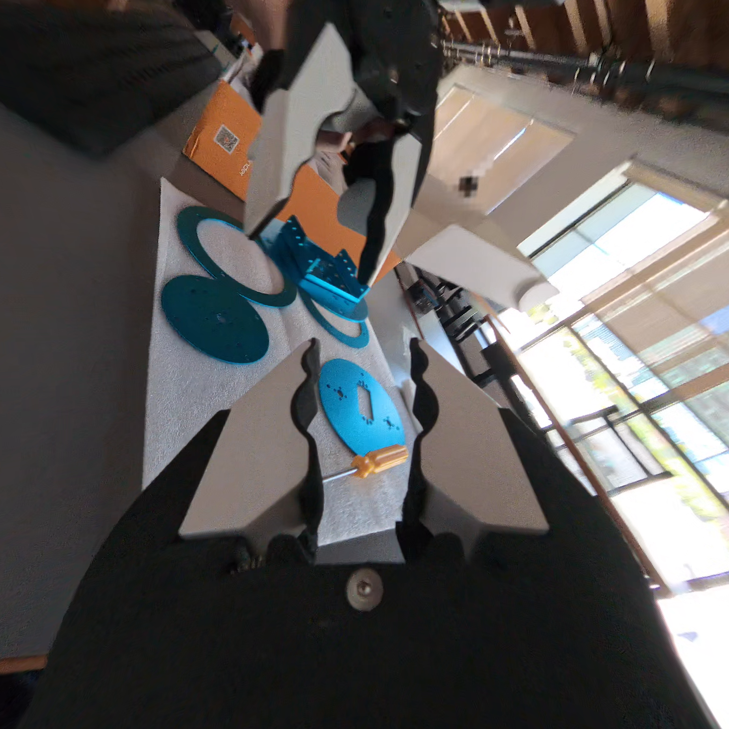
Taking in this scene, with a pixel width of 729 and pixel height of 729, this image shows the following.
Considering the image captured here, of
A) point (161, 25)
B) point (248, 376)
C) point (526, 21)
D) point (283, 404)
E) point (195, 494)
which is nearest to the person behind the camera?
point (195, 494)

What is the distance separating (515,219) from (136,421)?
518.4cm

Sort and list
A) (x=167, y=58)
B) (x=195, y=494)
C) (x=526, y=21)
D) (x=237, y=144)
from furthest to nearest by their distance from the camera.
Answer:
(x=526, y=21) > (x=167, y=58) > (x=237, y=144) > (x=195, y=494)

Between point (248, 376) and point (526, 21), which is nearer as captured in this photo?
point (248, 376)

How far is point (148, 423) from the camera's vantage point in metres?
0.158

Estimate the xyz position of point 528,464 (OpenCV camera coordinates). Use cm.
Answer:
(3.9, 2.4, 7.4)

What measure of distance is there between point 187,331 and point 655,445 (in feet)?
12.051

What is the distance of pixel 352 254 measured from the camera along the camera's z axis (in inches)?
18.25

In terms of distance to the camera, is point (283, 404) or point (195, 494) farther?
point (283, 404)

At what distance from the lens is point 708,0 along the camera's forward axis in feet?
8.727

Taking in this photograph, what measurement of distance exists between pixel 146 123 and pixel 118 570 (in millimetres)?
408

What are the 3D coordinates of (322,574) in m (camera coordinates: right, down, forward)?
(-0.007, 0.034, 0.052)

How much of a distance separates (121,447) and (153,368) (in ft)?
0.153

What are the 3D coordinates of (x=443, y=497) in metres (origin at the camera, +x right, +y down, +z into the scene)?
(0.017, 0.029, 0.068)

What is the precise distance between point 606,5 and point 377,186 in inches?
200.01

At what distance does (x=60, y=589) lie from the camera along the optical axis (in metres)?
0.108

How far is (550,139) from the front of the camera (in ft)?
15.164

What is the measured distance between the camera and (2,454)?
0.385ft

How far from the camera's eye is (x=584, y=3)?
3460 millimetres

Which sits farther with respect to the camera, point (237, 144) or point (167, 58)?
point (167, 58)

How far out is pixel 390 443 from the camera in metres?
0.314

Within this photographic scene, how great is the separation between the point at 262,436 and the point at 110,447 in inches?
4.16

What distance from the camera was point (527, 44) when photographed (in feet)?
16.356
